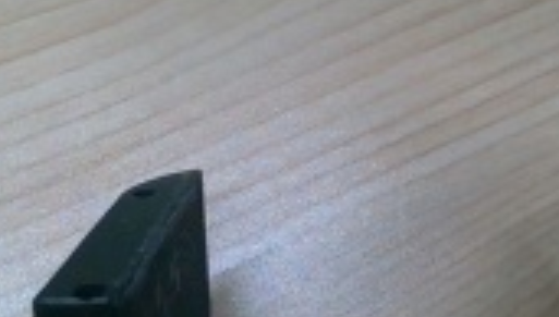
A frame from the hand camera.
Order pixel 197,24 and pixel 289,227 by distance to the camera: which is closest?
Pixel 289,227
I'm checking: pixel 321,181 further than 200 mm from the camera? Answer yes or no.
No
Tell me the distance between pixel 233,217 and pixel 197,24. In mm, please.
42 mm
Checking: how far is pixel 233,217 from my camera right now (mm)?
114 mm
Which is at less depth: pixel 488,308 or pixel 145,86?
Pixel 488,308
So how far away from us is pixel 99,184 in this picture (mm)?
119 mm
